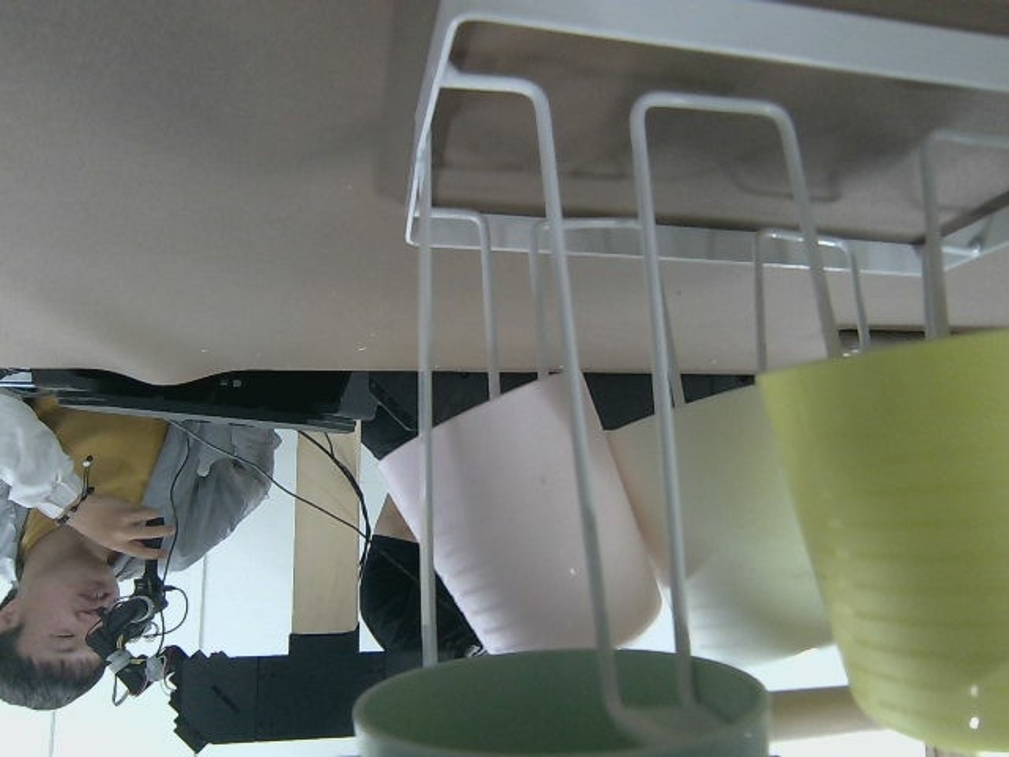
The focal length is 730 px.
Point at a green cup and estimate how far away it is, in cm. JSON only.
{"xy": [891, 437], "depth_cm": 14.8}
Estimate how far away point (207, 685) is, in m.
1.082
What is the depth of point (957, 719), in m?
0.144
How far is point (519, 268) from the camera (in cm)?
34.5
